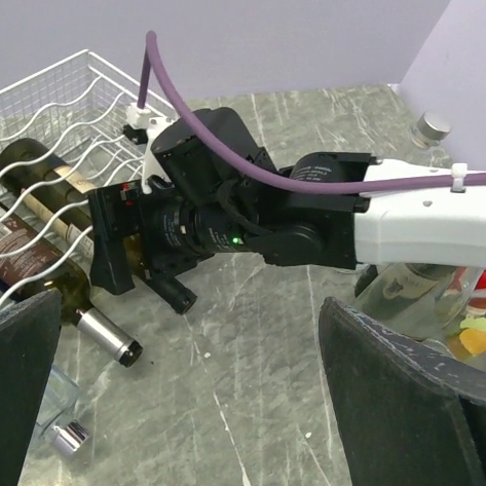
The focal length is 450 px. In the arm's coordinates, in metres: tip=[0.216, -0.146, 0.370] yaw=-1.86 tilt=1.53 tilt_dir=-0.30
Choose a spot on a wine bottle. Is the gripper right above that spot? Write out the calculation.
Wine bottle: at (46, 199)
Going straight down, the gripper lands at: (123, 481)
Error right in the image: about -0.125 m
Error up in the image: about 0.276 m
Image right, in the arm's axes = (cos(yaw), sin(yaw)) = (cos(-1.86), sin(-1.86)) = (-0.285, -0.958)
Image up, in the arm's axes = (-sin(yaw), cos(yaw)) = (0.958, -0.285)
Move = error right * image right + error up * image up = -0.125 * (-0.285, -0.958) + 0.276 * (0.958, -0.285) = (0.300, 0.041) m
Target = tip + move = (0.216, -0.146) + (0.300, 0.041) = (0.516, -0.105) m
Length of the move = sqrt(0.300^2 + 0.041^2) = 0.303 m
Lined up (within 0.02 m)? 0.303 >= 0.02, so no
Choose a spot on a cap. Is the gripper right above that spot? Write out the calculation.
Cap: at (71, 436)
Going straight down, the gripper lands at: (123, 481)
Error right in the image: about -0.052 m
Error up in the image: about 0.024 m
Image right, in the arm's axes = (cos(yaw), sin(yaw)) = (cos(-1.86), sin(-1.86)) = (-0.285, -0.958)
Image up, in the arm's axes = (-sin(yaw), cos(yaw)) = (0.958, -0.285)
Move = error right * image right + error up * image up = -0.052 * (-0.285, -0.958) + 0.024 * (0.958, -0.285) = (0.038, 0.043) m
Target = tip + move = (0.216, -0.146) + (0.038, 0.043) = (0.254, -0.103) m
Length of the move = sqrt(0.038^2 + 0.043^2) = 0.057 m
Lined up (within 0.02 m)? 0.057 >= 0.02, so no
